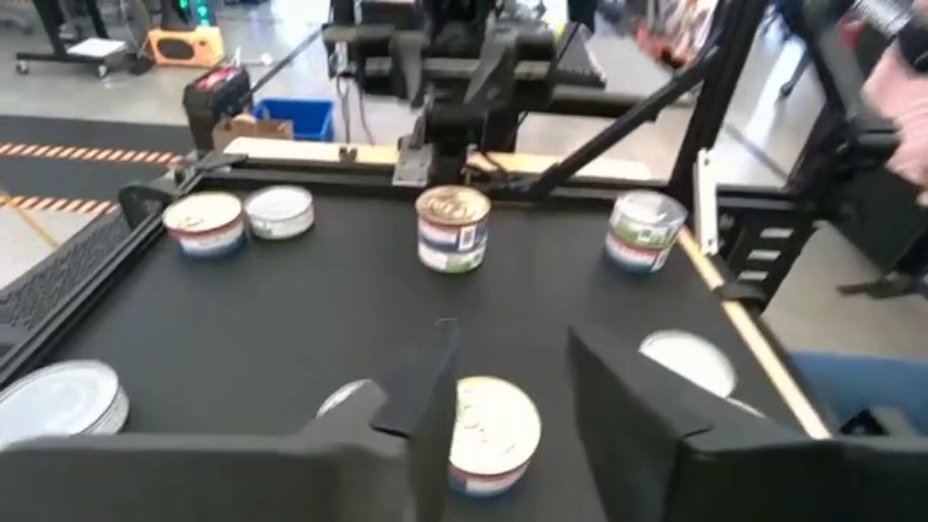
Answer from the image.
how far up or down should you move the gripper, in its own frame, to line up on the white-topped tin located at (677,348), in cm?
It's 17.3 cm down in the gripper's frame.
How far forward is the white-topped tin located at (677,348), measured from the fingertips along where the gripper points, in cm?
That'd be 29.9 cm.
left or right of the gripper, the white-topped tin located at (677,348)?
Right, no doubt.
